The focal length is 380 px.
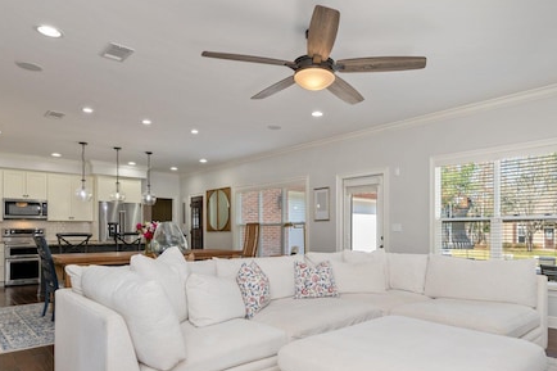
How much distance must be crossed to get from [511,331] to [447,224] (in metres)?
2.51

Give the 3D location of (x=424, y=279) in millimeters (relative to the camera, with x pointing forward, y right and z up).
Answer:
(3853, 1561, -1002)

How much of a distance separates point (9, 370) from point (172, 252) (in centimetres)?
162

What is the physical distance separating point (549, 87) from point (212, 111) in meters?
4.08

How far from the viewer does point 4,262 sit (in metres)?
8.26

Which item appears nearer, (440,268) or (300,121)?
(440,268)

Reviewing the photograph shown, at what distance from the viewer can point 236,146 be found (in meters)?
7.60

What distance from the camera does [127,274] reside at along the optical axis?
7.92 feet

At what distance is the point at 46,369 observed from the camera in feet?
10.6

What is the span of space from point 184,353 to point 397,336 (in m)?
1.22

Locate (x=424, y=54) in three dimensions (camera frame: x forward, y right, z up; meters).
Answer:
(3.42, 1.32, 1.17)

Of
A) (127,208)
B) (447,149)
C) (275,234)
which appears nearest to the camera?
(447,149)

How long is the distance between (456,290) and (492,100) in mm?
2462

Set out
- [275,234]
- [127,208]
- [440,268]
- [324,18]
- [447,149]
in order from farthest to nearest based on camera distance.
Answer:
1. [127,208]
2. [275,234]
3. [447,149]
4. [440,268]
5. [324,18]

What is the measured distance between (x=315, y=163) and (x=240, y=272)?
4.10 m

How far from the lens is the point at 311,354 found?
80.4 inches

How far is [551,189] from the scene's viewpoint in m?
4.07

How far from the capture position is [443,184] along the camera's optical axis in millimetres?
5107

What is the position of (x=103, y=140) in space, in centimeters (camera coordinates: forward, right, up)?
(720, -301, 74)

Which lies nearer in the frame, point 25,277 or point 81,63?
point 81,63

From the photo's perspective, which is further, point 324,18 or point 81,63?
point 81,63

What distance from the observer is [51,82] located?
4436 mm

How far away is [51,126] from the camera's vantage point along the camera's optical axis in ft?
20.6
